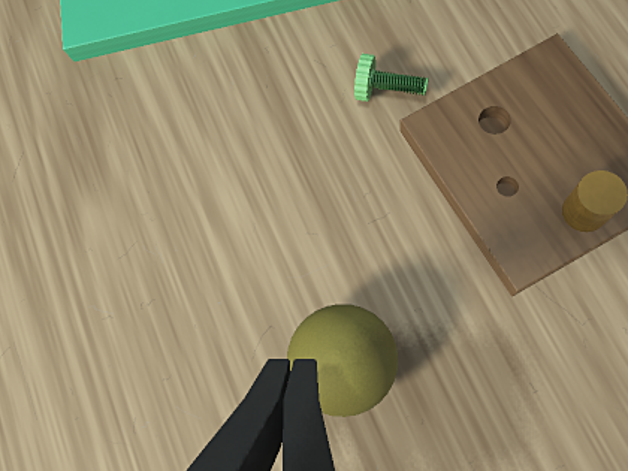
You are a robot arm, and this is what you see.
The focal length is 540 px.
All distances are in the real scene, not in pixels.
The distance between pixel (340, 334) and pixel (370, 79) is 11.6 cm.
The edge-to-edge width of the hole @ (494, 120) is 1.3 cm.
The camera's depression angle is 70 deg.
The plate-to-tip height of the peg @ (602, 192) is 1.9 cm.
